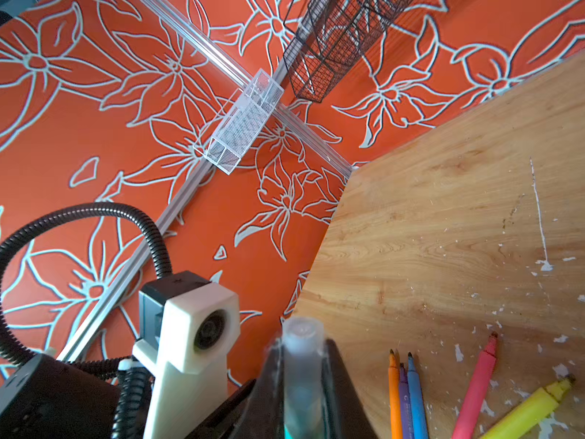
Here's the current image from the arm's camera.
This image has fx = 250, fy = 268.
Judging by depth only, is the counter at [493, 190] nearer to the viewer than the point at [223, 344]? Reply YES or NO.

NO

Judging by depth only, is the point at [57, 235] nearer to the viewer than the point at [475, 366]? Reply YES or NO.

NO

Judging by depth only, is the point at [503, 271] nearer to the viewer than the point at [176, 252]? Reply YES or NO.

YES

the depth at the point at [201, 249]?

27.2 in

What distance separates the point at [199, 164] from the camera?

27.8 in

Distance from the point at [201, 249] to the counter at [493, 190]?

26.1 in

